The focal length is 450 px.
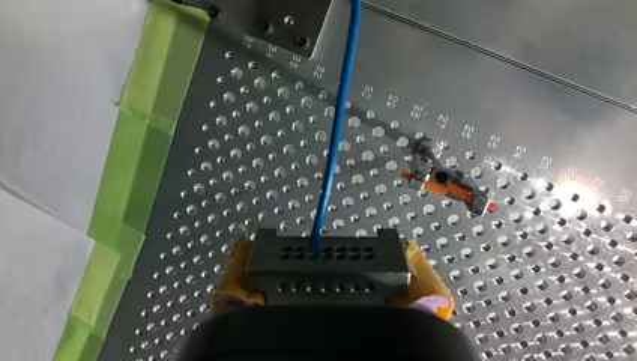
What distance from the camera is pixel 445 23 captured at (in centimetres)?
32.4

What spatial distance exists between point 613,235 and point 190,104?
1.111ft

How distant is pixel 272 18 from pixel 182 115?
10.6cm

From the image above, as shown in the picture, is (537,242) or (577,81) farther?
(537,242)

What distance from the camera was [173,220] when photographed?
1.278 ft

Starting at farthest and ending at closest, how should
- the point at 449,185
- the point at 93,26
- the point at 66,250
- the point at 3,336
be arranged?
the point at 3,336 > the point at 66,250 > the point at 93,26 > the point at 449,185

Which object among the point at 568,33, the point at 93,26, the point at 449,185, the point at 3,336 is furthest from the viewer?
the point at 3,336

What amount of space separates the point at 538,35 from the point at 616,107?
2.92 inches

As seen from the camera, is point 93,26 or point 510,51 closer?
point 510,51

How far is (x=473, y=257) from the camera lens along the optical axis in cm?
35.3

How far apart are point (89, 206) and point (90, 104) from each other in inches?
3.51

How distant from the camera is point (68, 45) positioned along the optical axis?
376mm

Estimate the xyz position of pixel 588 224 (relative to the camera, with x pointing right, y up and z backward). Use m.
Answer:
(0.197, -0.023, -0.335)

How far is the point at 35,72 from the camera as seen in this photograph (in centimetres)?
38.7

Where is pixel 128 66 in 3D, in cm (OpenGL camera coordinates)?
(-15.6, 10.3, -37.0)

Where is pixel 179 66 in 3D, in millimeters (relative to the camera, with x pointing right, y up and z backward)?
(-113, 101, -362)

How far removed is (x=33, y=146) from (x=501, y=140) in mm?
391

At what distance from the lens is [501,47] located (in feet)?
1.05

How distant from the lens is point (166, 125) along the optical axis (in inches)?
14.72

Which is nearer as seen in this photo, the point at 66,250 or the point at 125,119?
the point at 125,119

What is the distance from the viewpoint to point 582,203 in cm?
33.3

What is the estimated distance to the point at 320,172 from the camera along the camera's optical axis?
0.36 meters

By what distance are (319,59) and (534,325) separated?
26.6cm
